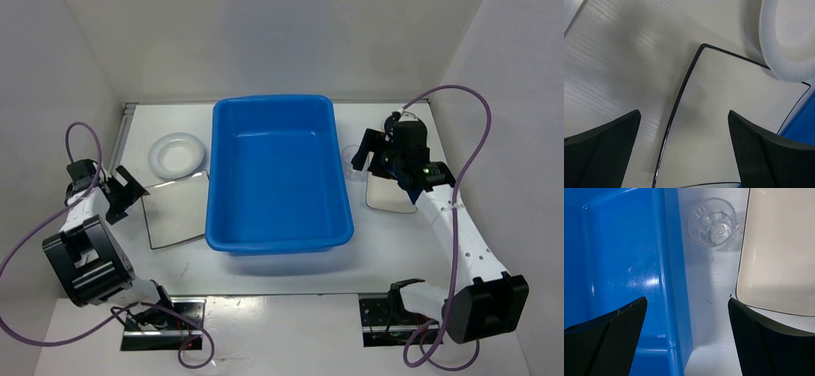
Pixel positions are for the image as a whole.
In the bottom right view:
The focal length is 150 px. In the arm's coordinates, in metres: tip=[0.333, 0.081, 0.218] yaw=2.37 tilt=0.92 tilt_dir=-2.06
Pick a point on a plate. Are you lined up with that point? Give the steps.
Plate: at (779, 254)
Spot straight below the gripper: (722, 289)
Offset right in the image: about 0.113 m
Offset up in the image: about 0.071 m
Image right, in the arm's axes = (cos(yaw), sin(yaw)) = (cos(2.37), sin(2.37)) = (-0.717, 0.697)
Image up, in the arm's axes = (-sin(yaw), cos(yaw)) = (-0.697, -0.717)
Move = offset right * image right + offset up * image up = 0.113 * (-0.717, 0.697) + 0.071 * (-0.697, -0.717) = (-0.131, 0.028) m
Goal = tip + move = (0.333, 0.081) + (-0.131, 0.028) = (0.202, 0.109) m
Distance to move = sqrt((-0.131)^2 + 0.028^2) = 0.134 m
Lined up (within 0.02 m)? 0.134 >= 0.02, so no
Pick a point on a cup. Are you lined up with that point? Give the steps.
Cup: at (713, 220)
Spot straight below the gripper: (722, 289)
Offset right in the image: about -0.020 m
Offset up in the image: about 0.151 m
Image right, in the arm's axes = (cos(yaw), sin(yaw)) = (cos(2.37), sin(2.37)) = (-0.717, 0.697)
Image up, in the arm's axes = (-sin(yaw), cos(yaw)) = (-0.697, -0.717)
Move = offset right * image right + offset up * image up = -0.020 * (-0.717, 0.697) + 0.151 * (-0.697, -0.717) = (-0.091, -0.122) m
Goal = tip + move = (0.333, 0.081) + (-0.091, -0.122) = (0.242, -0.041) m
Distance to move = sqrt((-0.091)^2 + (-0.122)^2) = 0.152 m
Lined up (within 0.02 m)? 0.152 >= 0.02, so no
